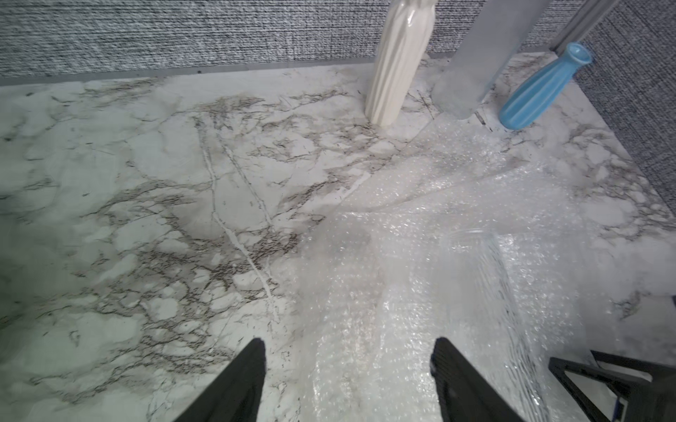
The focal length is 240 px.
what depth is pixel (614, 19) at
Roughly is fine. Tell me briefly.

Relative to the camera, pixel (614, 19) sits at a depth of 484 millimetres.

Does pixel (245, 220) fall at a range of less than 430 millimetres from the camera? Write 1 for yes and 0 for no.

1

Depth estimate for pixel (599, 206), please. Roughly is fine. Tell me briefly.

The distance between the lens and pixel (599, 206) is 397 millimetres.

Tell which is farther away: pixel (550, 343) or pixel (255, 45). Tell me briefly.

Between pixel (255, 45) and pixel (550, 343), the one that lies farther from the camera is pixel (255, 45).

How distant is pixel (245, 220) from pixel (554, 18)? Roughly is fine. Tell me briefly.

As the crow flies, pixel (554, 18) to pixel (245, 220) is 752 millimetres.

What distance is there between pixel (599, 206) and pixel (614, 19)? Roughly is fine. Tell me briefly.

Pixel (614, 19) lies at a distance from pixel (599, 206) of about 394 millimetres.

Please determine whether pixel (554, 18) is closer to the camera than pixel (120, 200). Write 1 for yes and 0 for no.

0

